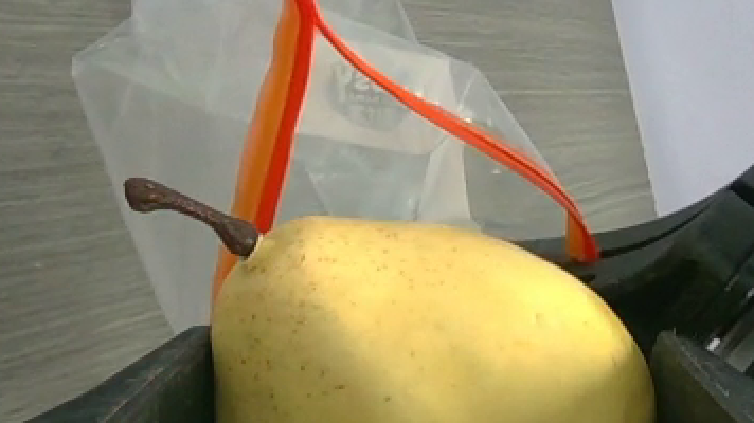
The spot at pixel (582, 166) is 0.0 in above the table.
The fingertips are 8.1 in off the table.
